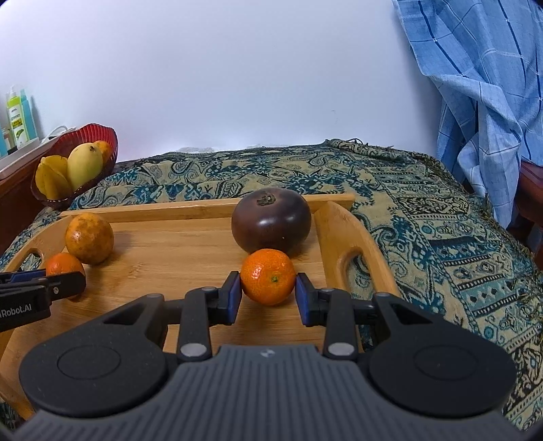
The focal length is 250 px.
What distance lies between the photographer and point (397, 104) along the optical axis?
52.5 cm

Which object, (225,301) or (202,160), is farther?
(202,160)

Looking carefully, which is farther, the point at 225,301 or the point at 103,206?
the point at 103,206

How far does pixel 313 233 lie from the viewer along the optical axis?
0.766 ft

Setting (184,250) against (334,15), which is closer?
(184,250)

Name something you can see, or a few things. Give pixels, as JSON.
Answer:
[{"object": "blue checked cloth", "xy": [481, 85]}]

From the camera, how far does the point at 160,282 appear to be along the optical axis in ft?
0.638

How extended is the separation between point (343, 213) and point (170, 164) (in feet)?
1.007

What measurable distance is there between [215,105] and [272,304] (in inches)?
20.85

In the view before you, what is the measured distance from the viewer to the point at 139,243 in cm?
23.7

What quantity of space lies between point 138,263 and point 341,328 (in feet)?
0.675

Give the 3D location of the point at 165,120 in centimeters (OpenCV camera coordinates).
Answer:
(-25.9, -24.0, 56.3)

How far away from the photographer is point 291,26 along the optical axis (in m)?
0.439

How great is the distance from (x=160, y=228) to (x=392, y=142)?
582 mm

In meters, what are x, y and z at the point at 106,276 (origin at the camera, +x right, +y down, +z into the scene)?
(-0.154, 0.057, 0.199)

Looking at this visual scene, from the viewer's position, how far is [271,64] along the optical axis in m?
0.491

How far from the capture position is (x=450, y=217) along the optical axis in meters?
0.257

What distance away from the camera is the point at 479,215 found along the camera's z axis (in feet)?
0.865
